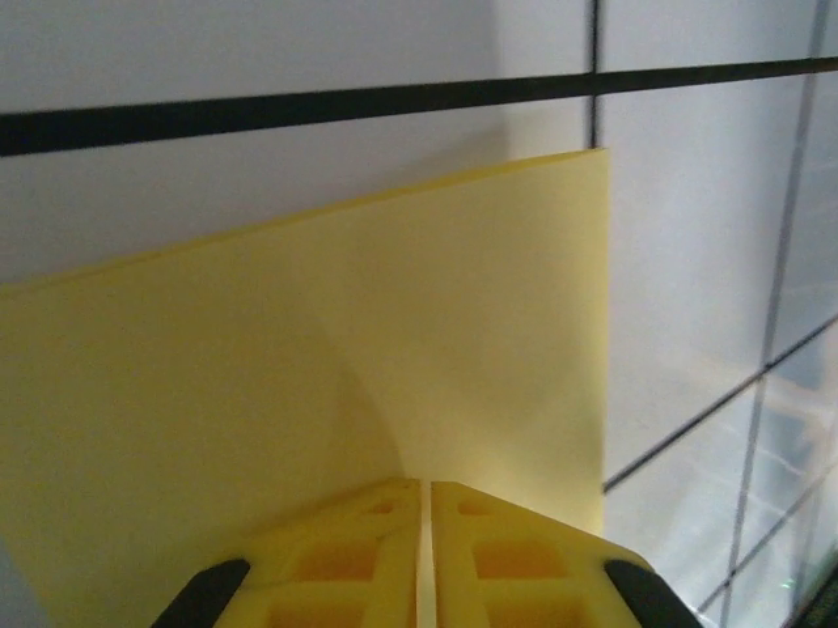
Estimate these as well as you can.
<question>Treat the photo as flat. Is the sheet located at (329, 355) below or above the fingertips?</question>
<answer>In the photo, the sheet located at (329, 355) is above the fingertips.</answer>
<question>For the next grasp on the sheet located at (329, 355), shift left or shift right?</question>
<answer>Confirmed: left.</answer>
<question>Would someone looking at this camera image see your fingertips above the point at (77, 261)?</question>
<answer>No.</answer>
